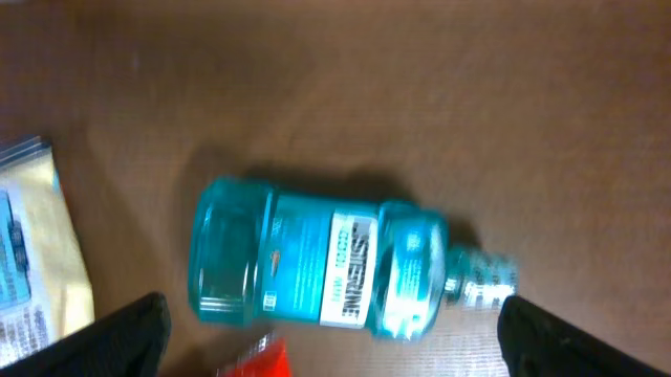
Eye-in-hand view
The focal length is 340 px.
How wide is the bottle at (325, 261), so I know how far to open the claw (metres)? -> 0.064 m
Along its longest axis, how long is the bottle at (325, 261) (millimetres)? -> 134 mm
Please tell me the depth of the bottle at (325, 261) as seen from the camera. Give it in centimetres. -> 17.2 cm
